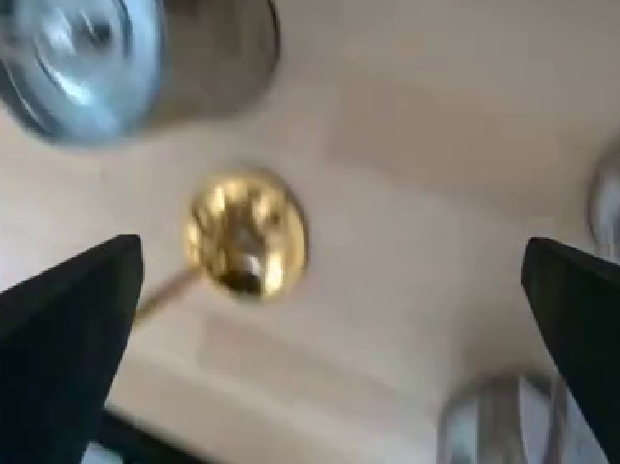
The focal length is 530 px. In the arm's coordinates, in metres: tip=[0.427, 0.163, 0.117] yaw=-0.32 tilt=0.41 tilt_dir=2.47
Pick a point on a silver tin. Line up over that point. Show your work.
Silver tin: at (102, 25)
Going straight down, the gripper lands at: (428, 152)
Offset right in the image ~ -0.089 m
Offset up in the image ~ 0.049 m
Image right, in the arm's axes = (cos(yaw), sin(yaw)) = (cos(-0.32), sin(-0.32)) = (0.949, -0.315)
Image up, in the arm's axes = (-sin(yaw), cos(yaw)) = (0.315, 0.949)
Move = offset right * image right + offset up * image up = -0.089 * (0.949, -0.315) + 0.049 * (0.315, 0.949) = (-0.069, 0.075) m
Target = tip + move = (0.427, 0.163) + (-0.069, 0.075) = (0.358, 0.238) m
Distance to move = sqrt((-0.069)**2 + 0.075**2) = 0.102 m
Lined up before moving (within 0.02 m)? 0.102 >= 0.02, so no
